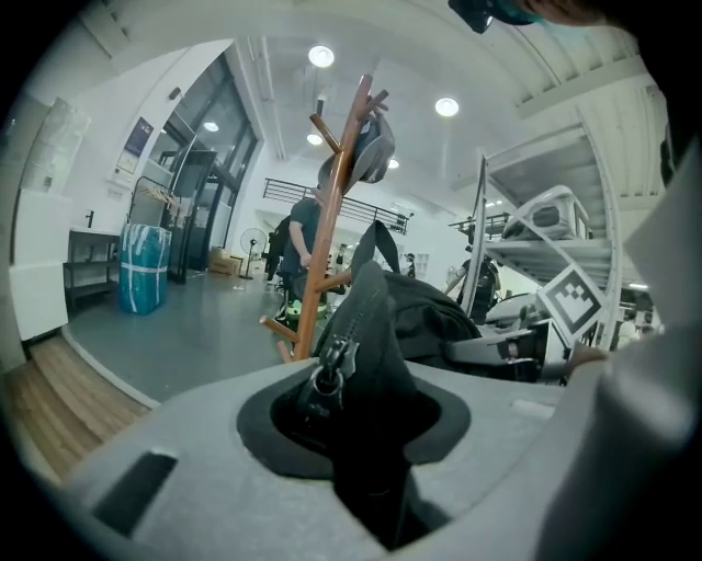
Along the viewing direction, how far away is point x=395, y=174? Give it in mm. ~5685 mm
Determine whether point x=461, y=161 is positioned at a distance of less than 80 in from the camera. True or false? false
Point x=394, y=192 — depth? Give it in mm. ~6141 mm
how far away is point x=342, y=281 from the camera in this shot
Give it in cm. ~26.2 cm
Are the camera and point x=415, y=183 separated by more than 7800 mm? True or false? false
